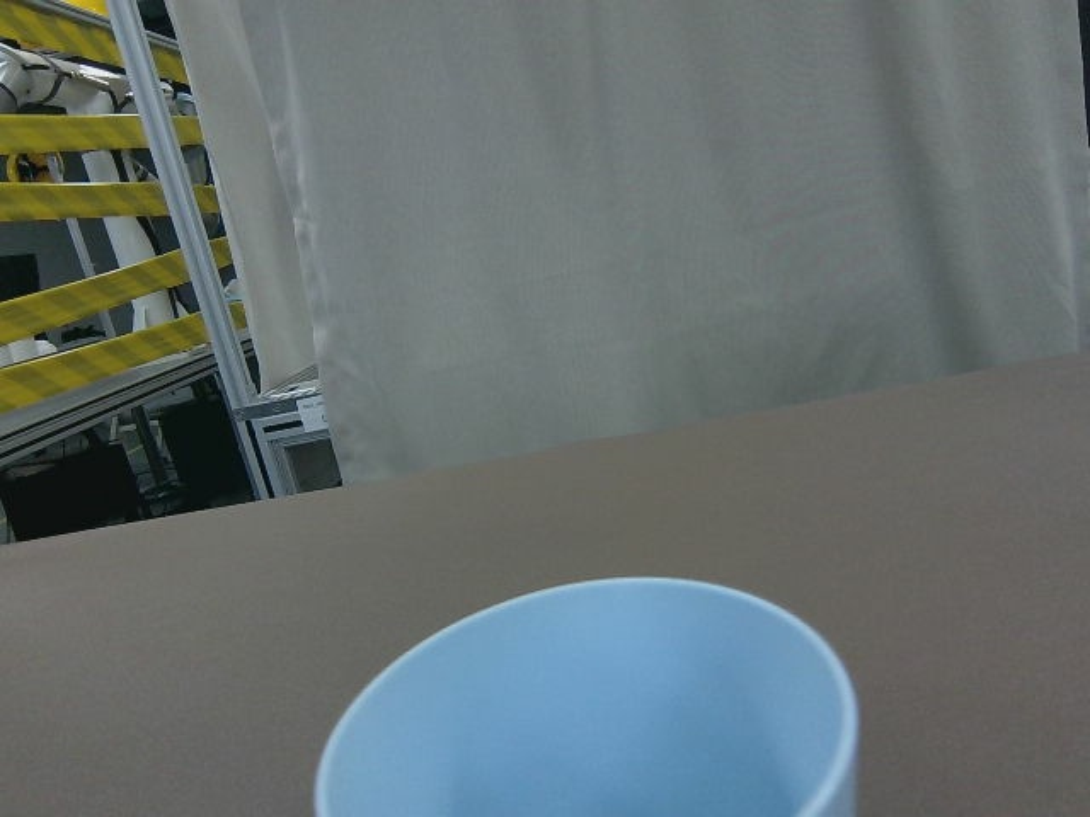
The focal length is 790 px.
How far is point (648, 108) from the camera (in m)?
1.020
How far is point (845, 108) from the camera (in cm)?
100.1
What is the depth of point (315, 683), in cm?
30.5
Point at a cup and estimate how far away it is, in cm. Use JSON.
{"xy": [610, 697], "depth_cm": 18.0}
